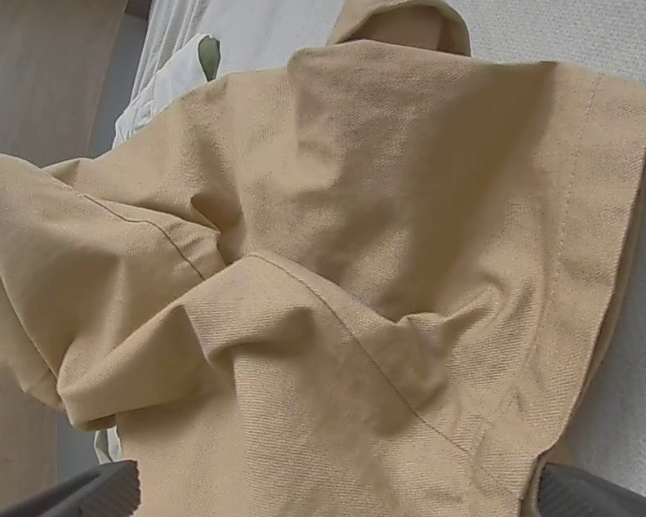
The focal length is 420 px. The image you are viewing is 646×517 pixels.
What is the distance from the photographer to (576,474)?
78mm

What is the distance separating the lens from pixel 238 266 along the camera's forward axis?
0.13 metres

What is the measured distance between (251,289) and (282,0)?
307 mm

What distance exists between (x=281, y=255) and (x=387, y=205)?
0.04 m

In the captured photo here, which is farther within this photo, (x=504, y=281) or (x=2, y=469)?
(x=2, y=469)

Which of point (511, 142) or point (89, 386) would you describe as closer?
point (511, 142)

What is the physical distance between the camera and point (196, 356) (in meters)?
0.13

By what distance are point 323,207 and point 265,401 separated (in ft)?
0.20

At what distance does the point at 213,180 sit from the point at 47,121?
3.408 feet

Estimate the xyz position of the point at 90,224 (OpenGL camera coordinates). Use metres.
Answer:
(-0.095, 0.014, -0.161)

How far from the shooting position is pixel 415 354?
12.0 cm

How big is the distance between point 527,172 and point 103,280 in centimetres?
15.3

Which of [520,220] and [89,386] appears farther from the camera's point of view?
[89,386]

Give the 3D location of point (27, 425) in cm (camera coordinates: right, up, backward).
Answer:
(-61.6, -34.7, -74.6)

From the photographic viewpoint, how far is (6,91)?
894 millimetres

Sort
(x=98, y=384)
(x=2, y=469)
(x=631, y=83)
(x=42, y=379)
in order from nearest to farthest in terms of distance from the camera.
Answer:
1. (x=631, y=83)
2. (x=98, y=384)
3. (x=42, y=379)
4. (x=2, y=469)

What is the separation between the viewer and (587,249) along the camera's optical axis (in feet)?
0.31

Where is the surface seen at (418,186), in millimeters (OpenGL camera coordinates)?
(28, 21, -122)

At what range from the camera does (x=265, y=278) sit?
124 millimetres

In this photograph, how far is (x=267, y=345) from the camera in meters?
0.12

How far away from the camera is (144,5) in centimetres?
121.4

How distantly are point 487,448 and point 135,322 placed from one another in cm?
12.6

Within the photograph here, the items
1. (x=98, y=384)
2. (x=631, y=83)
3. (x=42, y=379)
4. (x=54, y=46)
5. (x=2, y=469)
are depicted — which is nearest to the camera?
(x=631, y=83)
